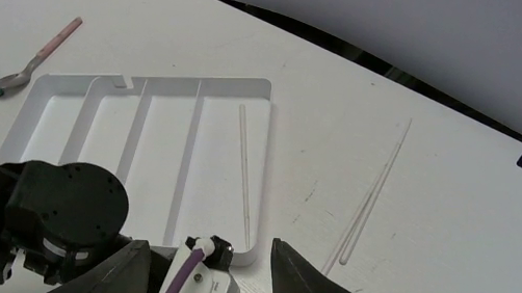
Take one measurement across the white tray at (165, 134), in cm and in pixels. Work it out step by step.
Physical size ≈ 36.0 cm
Edge pixels: (3, 145), (263, 173)
Size in pixels = √((263 - 3)² + (173 - 145)²) = 262 px
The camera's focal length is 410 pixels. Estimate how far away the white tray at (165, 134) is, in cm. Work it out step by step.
Depth = focal length × physical size / size in pixels = 410 × 36.0 / 262 = 56.3 cm
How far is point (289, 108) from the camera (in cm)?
57.3
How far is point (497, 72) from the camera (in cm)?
50.9
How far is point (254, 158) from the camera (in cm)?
53.1
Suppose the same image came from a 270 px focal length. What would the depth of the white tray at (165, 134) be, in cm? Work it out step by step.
Depth = focal length × physical size / size in pixels = 270 × 36.0 / 262 = 37.1 cm
